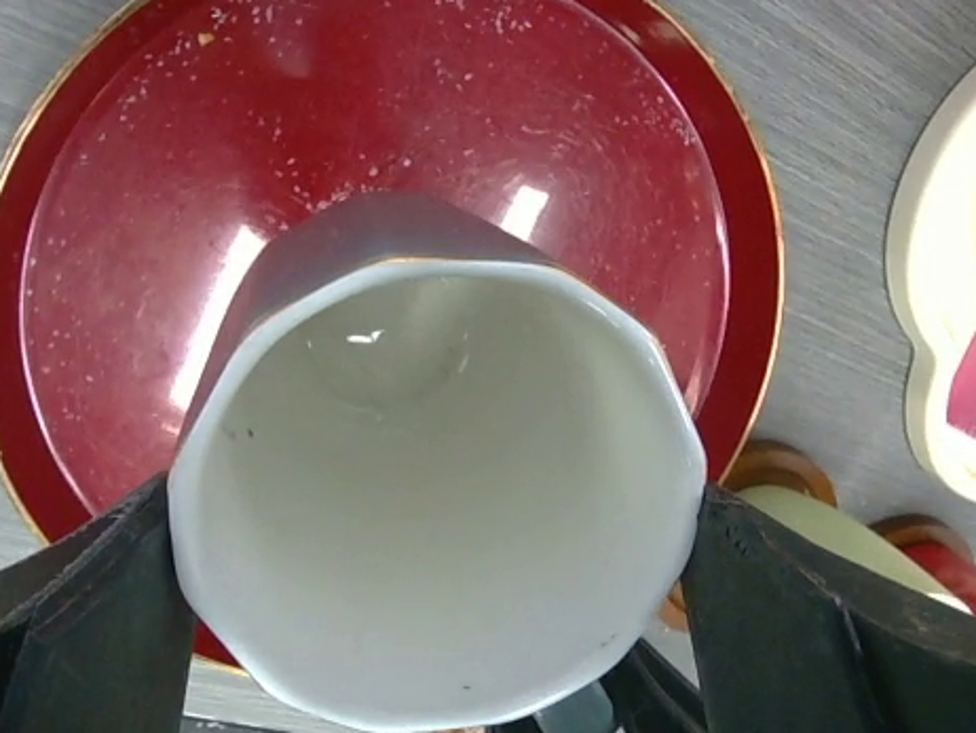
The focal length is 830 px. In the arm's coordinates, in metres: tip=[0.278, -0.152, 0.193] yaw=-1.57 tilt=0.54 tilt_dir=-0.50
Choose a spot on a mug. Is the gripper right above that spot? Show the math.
Mug: at (436, 484)
Spot straight below the gripper: (354, 332)
Gap right in the picture ≈ 0.009 m
Gap up in the picture ≈ -0.020 m
Picture right, in the arm's axes = (cos(yaw), sin(yaw)) = (cos(-1.57), sin(-1.57)) = (0.001, -1.000)
Picture up, in the arm's axes = (-sin(yaw), cos(yaw)) = (1.000, 0.001)
Move = gap right × picture right + gap up × picture up = 0.009 × (0.001, -1.000) + (-0.020) × (1.000, 0.001) = (-0.020, -0.009) m
New position = tip + move = (0.278, -0.152) + (-0.020, -0.009) = (0.258, -0.161) m
Distance to move = √((-0.020)² + (-0.009)²) = 0.022 m
Lined up (within 0.02 m)? 0.022 ≥ 0.02, so no
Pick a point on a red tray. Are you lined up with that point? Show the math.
Red tray: at (446, 55)
Spot straight below the gripper: (354, 332)
Gap right in the picture ≈ 0.049 m
Gap up in the picture ≈ 0.071 m
Picture right, in the arm's axes = (cos(yaw), sin(yaw)) = (cos(-1.57), sin(-1.57)) = (0.001, -1.000)
Picture up, in the arm's axes = (-sin(yaw), cos(yaw)) = (1.000, 0.001)
Move = gap right × picture right + gap up × picture up = 0.049 × (0.001, -1.000) + 0.071 × (1.000, 0.001) = (0.071, -0.049) m
New position = tip + move = (0.278, -0.152) + (0.071, -0.049) = (0.349, -0.201) m
Distance to move = √(0.071² + (-0.049)²) = 0.086 m
Lined up (within 0.02 m)? 0.086 ≥ 0.02, so no
